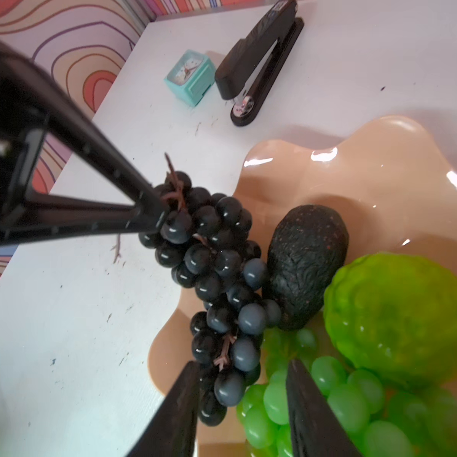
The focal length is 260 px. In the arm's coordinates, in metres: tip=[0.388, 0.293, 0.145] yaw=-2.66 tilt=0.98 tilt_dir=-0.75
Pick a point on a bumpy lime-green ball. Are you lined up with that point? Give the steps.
Bumpy lime-green ball: pixel (395, 302)
Going straight down, the gripper lands at: (315, 362)
Error right in the picture ≈ 0.058 m
Error up in the picture ≈ 0.026 m
Picture right, in the arm's axes = (cos(yaw), sin(yaw)) = (cos(-2.66), sin(-2.66)) = (-0.886, -0.463)
Picture up, in the arm's axes = (-sin(yaw), cos(yaw)) = (0.463, -0.886)
Move = error right · picture right + error up · picture up = 0.058 · (-0.886, -0.463) + 0.026 · (0.463, -0.886) = (-0.039, -0.050) m
Goal = tip + move = (0.388, 0.293) + (-0.039, -0.050) = (0.349, 0.243) m
Distance to move = √((-0.039)² + (-0.050)²) = 0.063 m
Lined up (within 0.02 m)? 0.063 ≥ 0.02, so no
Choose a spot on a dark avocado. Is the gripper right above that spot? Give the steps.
Dark avocado: pixel (309, 245)
Going straight down, the gripper lands at: (315, 362)
Error right in the picture ≈ 0.018 m (measured parallel to the ground, though from here the point appears left of the landing spot)
Error up in the picture ≈ 0.066 m
Picture right, in the arm's axes = (cos(yaw), sin(yaw)) = (cos(-2.66), sin(-2.66)) = (-0.886, -0.463)
Picture up, in the arm's axes = (-sin(yaw), cos(yaw)) = (0.463, -0.886)
Move = error right · picture right + error up · picture up = 0.018 · (-0.886, -0.463) + 0.066 · (0.463, -0.886) = (0.015, -0.067) m
Goal = tip + move = (0.388, 0.293) + (0.015, -0.067) = (0.403, 0.226) m
Distance to move = √(0.015² + (-0.067)²) = 0.069 m
Lined up (within 0.02 m)? 0.069 ≥ 0.02, so no
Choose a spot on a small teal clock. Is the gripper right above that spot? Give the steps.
Small teal clock: pixel (189, 80)
Going straight down, the gripper lands at: (315, 362)
Error right in the picture ≈ -0.123 m
Error up in the picture ≈ 0.327 m
Picture right, in the arm's axes = (cos(yaw), sin(yaw)) = (cos(-2.66), sin(-2.66)) = (-0.886, -0.463)
Picture up, in the arm's axes = (-sin(yaw), cos(yaw)) = (0.463, -0.886)
Move = error right · picture right + error up · picture up = -0.123 · (-0.886, -0.463) + 0.327 · (0.463, -0.886) = (0.260, -0.233) m
Goal = tip + move = (0.388, 0.293) + (0.260, -0.233) = (0.648, 0.060) m
Distance to move = √(0.260² + (-0.233)²) = 0.349 m
Lined up (within 0.02 m)? 0.349 ≥ 0.02, so no
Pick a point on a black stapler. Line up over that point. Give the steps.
Black stapler: pixel (278, 27)
Going straight down, the gripper lands at: (315, 362)
Error right in the picture ≈ 0.007 m (measured parallel to the ground, though from here the point appears left of the landing spot)
Error up in the picture ≈ 0.336 m
Picture right, in the arm's axes = (cos(yaw), sin(yaw)) = (cos(-2.66), sin(-2.66)) = (-0.886, -0.463)
Picture up, in the arm's axes = (-sin(yaw), cos(yaw)) = (0.463, -0.886)
Move = error right · picture right + error up · picture up = 0.007 · (-0.886, -0.463) + 0.336 · (0.463, -0.886) = (0.149, -0.301) m
Goal = tip + move = (0.388, 0.293) + (0.149, -0.301) = (0.537, -0.008) m
Distance to move = √(0.149² + (-0.301)²) = 0.336 m
Lined up already (within 0.02 m)? 0.336 ≥ 0.02, so no
